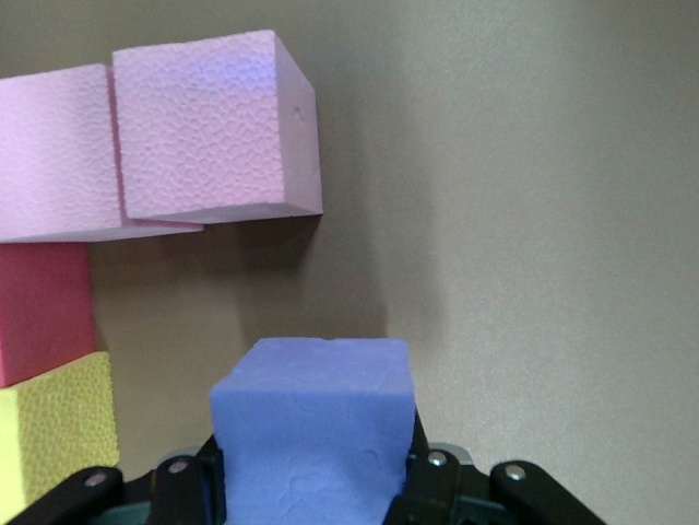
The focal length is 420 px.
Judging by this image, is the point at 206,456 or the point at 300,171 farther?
the point at 300,171

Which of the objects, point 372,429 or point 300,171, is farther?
point 300,171

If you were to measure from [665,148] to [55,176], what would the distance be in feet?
0.840

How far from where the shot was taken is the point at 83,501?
0.097m

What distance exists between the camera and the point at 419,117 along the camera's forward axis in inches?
7.80

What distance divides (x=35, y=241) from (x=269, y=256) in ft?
0.322

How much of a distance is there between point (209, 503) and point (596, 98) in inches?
8.51

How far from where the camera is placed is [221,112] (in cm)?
14.6

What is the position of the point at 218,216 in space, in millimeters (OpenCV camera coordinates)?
(-54, -19, 170)

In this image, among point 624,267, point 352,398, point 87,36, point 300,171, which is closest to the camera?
point 352,398

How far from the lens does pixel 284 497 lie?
11.8 centimetres

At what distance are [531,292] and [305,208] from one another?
0.110 meters

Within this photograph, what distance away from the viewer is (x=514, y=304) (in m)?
0.196

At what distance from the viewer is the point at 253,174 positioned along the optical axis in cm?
14.5

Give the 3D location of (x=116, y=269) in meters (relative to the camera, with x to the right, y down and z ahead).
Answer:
(-0.124, 0.003, 0.221)

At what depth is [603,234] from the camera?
19.0cm

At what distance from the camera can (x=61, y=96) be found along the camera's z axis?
161 mm
